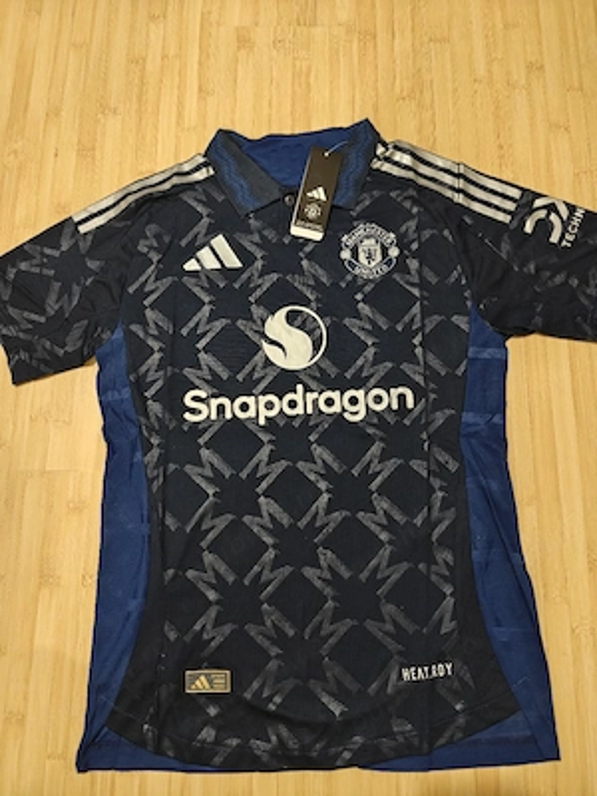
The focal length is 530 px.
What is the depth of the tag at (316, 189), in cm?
65.7
